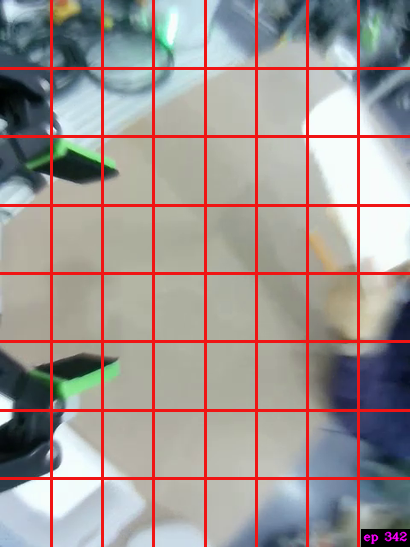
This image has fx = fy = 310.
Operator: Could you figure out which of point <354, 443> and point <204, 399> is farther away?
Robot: Point <354, 443>.
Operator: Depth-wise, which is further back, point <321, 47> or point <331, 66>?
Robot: Point <321, 47>.
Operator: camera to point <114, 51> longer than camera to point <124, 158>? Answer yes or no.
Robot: Yes.
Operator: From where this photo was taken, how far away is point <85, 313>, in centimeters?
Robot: 39.1 centimeters.
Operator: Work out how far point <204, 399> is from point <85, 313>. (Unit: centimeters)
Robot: 20.3 centimeters.
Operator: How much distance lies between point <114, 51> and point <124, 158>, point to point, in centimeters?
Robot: 45.9 centimeters.
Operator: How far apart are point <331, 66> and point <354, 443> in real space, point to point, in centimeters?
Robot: 187.5 centimeters.
